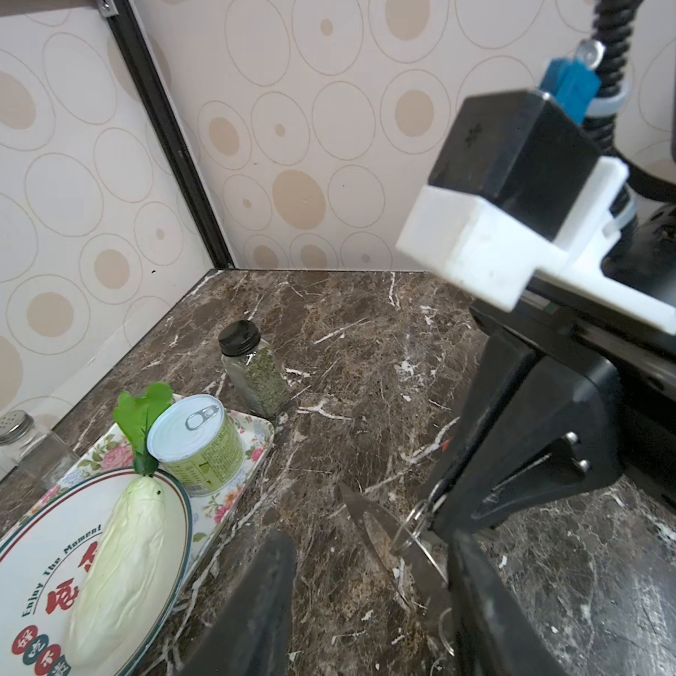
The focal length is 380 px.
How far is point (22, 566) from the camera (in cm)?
34.4
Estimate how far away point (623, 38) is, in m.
0.10
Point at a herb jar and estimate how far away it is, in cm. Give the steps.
Pixel: (250, 362)
Edges: (227, 326), (280, 409)
Span in the image = √((280 − 227)² + (409 − 326)²) = 98 px
True span ≈ 11.3 cm
Distance = focal length × true span / span in the image = 380 × 11.3 / 98 = 43.8 cm
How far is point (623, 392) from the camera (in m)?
0.13
